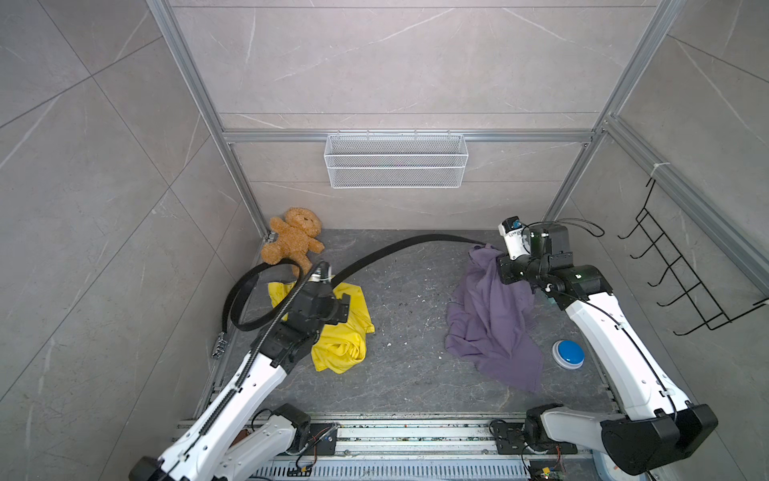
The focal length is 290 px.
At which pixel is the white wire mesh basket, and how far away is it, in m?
(345, 161), 0.910 m
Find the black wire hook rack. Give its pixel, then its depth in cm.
(713, 317), 58.9 cm
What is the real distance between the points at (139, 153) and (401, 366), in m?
0.85
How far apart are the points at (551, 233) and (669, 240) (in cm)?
41.7
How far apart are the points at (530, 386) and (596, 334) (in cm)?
45.3
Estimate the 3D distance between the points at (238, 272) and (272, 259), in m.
0.16
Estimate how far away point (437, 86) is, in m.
0.83
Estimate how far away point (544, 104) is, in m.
0.88
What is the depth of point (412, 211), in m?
1.19
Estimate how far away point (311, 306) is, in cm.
54.1
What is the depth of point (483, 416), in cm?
80.8
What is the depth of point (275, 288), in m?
0.96
